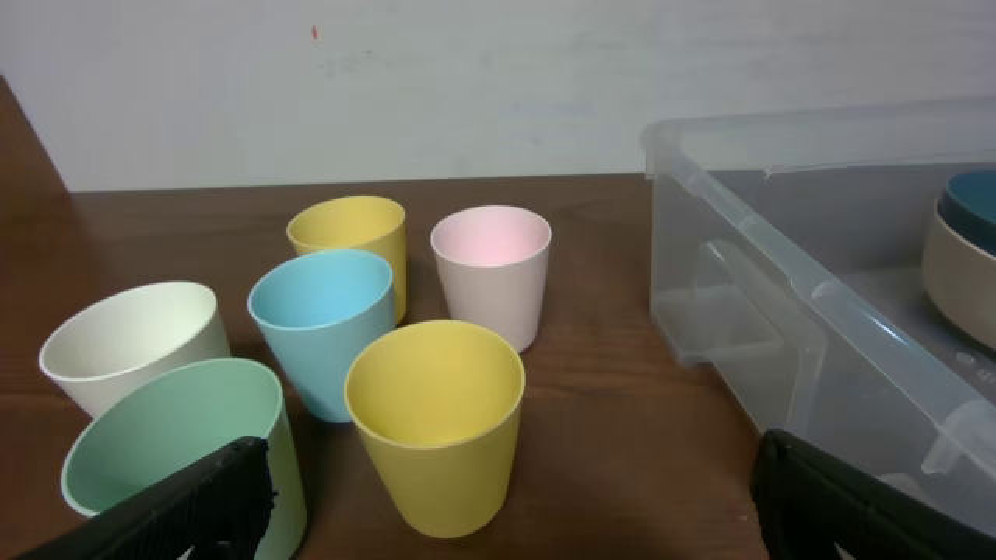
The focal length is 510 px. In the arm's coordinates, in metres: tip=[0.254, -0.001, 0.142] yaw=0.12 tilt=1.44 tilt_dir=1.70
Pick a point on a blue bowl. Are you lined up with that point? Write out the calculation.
Blue bowl: at (967, 207)
Spot straight below the gripper: below the picture
Error right in the picture: about 0.268 m
Error up in the picture: about 0.205 m
Picture right, in the arm's axes = (cos(yaw), sin(yaw)) = (cos(0.12), sin(0.12)) = (0.993, 0.120)
Picture up, in the arm's axes = (-sin(yaw), cos(yaw)) = (-0.120, 0.993)
Move = error right * picture right + error up * picture up = 0.268 * (0.993, 0.120) + 0.205 * (-0.120, 0.993) = (0.242, 0.236) m
Target = tip + move = (0.254, -0.001) + (0.242, 0.236) = (0.496, 0.235) m
Distance to move = sqrt(0.242^2 + 0.236^2) = 0.338 m
Lined up (within 0.02 m)? 0.338 >= 0.02, so no
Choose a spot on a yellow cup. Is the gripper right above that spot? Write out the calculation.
Yellow cup: at (438, 375)
Spot straight below the gripper: below the picture
Error right in the picture: about -0.033 m
Error up in the picture: about 0.124 m
Picture right, in the arm's axes = (cos(yaw), sin(yaw)) = (cos(0.12), sin(0.12)) = (0.993, 0.120)
Picture up, in the arm's axes = (-sin(yaw), cos(yaw)) = (-0.120, 0.993)
Move = error right * picture right + error up * picture up = -0.033 * (0.993, 0.120) + 0.124 * (-0.120, 0.993) = (-0.048, 0.119) m
Target = tip + move = (0.254, -0.001) + (-0.048, 0.119) = (0.206, 0.118) m
Distance to move = sqrt((-0.048)^2 + 0.119^2) = 0.128 m
Lined up (within 0.02 m)? 0.128 >= 0.02, so no
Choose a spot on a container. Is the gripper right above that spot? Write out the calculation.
Container: at (797, 193)
Spot straight below the gripper: below the picture
Error right in the picture: about 0.205 m
Error up in the picture: about 0.267 m
Picture right, in the arm's axes = (cos(yaw), sin(yaw)) = (cos(0.12), sin(0.12)) = (0.993, 0.120)
Picture up, in the arm's axes = (-sin(yaw), cos(yaw)) = (-0.120, 0.993)
Move = error right * picture right + error up * picture up = 0.205 * (0.993, 0.120) + 0.267 * (-0.120, 0.993) = (0.172, 0.290) m
Target = tip + move = (0.254, -0.001) + (0.172, 0.290) = (0.426, 0.289) m
Distance to move = sqrt(0.172^2 + 0.290^2) = 0.337 m
Lined up (within 0.02 m)? 0.337 >= 0.02, so no
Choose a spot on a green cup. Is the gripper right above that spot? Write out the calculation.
Green cup: at (212, 403)
Spot straight below the gripper: below the picture
Error right in the picture: about -0.136 m
Error up in the picture: about 0.101 m
Picture right, in the arm's axes = (cos(yaw), sin(yaw)) = (cos(0.12), sin(0.12)) = (0.993, 0.120)
Picture up, in the arm's axes = (-sin(yaw), cos(yaw)) = (-0.120, 0.993)
Move = error right * picture right + error up * picture up = -0.136 * (0.993, 0.120) + 0.101 * (-0.120, 0.993) = (-0.147, 0.084) m
Target = tip + move = (0.254, -0.001) + (-0.147, 0.084) = (0.107, 0.083) m
Distance to move = sqrt((-0.147)^2 + 0.084^2) = 0.169 m
Lined up (within 0.02 m)? 0.169 >= 0.02, so no
